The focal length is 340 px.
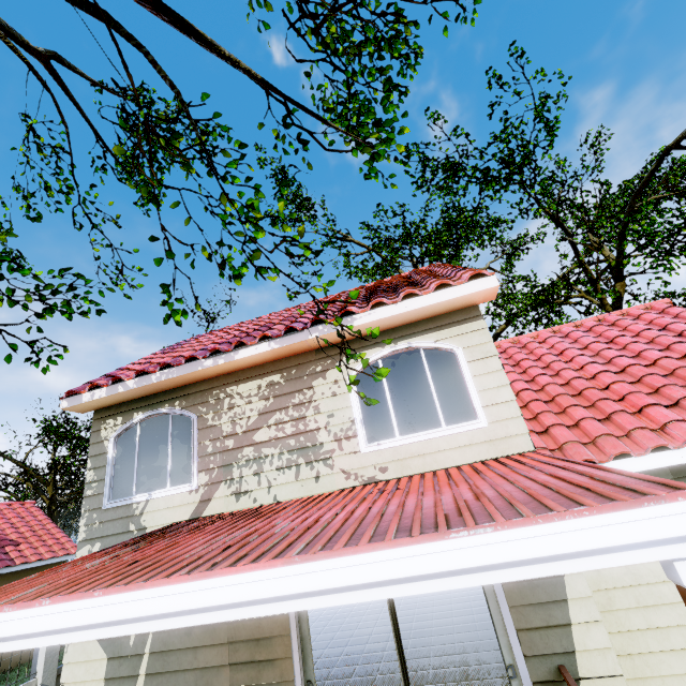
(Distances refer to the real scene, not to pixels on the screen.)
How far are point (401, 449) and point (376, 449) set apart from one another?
389 millimetres

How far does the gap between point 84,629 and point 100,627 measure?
5.8 inches

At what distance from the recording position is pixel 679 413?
5520 millimetres

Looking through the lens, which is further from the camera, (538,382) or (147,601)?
(538,382)

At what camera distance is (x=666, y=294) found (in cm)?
1433

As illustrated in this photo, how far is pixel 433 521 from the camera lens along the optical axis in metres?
2.50

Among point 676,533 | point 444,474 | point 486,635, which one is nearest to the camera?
point 676,533

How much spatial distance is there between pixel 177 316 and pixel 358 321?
112 inches

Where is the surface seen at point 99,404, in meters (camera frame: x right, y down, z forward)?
(-5.00, 1.26, 7.04)

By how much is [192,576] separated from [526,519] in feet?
7.44

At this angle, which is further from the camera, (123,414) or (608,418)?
(123,414)

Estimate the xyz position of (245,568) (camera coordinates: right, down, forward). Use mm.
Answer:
(-663, 1542, 2344)

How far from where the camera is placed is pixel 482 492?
308cm

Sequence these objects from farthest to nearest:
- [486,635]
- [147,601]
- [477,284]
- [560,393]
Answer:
[486,635] → [560,393] → [477,284] → [147,601]

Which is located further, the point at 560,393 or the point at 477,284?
the point at 560,393

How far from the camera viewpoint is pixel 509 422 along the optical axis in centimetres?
514

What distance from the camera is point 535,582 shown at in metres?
4.40

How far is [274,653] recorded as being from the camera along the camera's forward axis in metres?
4.86

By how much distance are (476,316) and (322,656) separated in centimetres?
821

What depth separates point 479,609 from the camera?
8648 mm

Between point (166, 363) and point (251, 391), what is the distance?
6.24ft

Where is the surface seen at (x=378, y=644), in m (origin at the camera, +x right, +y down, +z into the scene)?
(0.81, 6.82, 7.76)

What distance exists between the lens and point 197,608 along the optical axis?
2.43 metres
